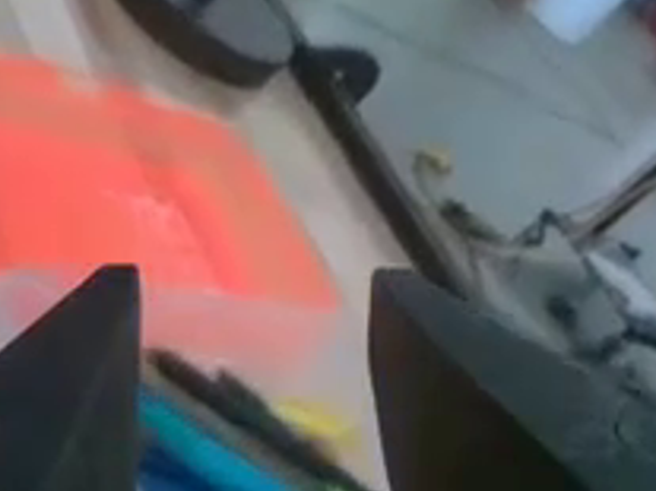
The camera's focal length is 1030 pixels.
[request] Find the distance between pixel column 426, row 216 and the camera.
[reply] 72.5 centimetres
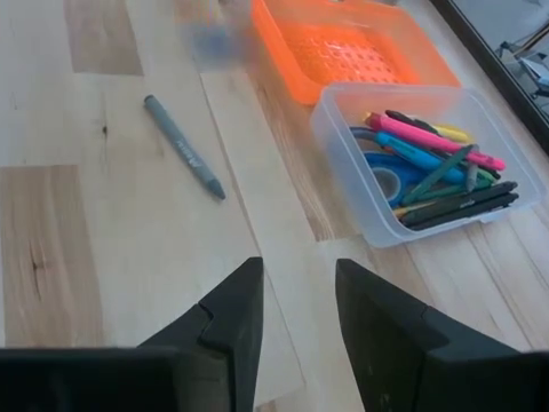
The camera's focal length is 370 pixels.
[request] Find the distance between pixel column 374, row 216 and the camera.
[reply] 25.5 centimetres
